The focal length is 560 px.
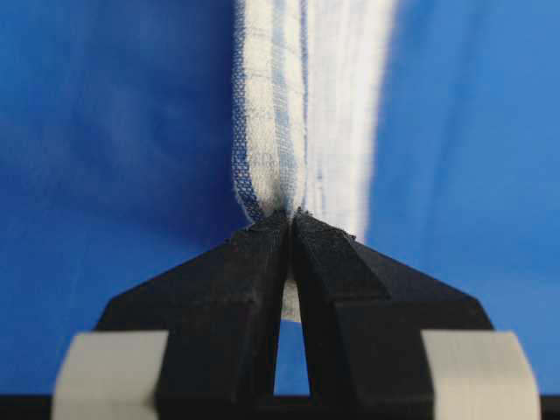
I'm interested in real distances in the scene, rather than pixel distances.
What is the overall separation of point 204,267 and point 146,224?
0.600ft

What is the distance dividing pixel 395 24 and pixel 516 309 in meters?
0.165

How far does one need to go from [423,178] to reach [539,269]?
0.085m

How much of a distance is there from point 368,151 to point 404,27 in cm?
6.8

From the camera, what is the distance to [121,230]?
272 mm

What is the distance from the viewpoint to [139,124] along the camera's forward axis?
27.3 cm

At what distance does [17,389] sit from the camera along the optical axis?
261 mm

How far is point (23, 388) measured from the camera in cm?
26.1

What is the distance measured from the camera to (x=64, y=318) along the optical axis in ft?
0.874

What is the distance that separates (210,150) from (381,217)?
9.4cm

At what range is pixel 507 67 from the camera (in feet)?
0.978

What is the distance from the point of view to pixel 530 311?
30.1 centimetres

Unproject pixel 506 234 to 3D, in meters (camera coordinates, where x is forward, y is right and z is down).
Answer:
(0.301, 0.130, 0.015)

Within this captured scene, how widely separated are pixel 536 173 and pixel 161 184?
0.661 ft

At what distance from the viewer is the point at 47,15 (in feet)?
0.855

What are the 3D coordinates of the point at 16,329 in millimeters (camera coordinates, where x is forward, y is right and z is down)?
(262, -118, 57)

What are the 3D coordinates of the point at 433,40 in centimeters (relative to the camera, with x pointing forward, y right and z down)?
(29.1, 8.8, -8.8)

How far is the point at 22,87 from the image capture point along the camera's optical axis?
0.261 meters
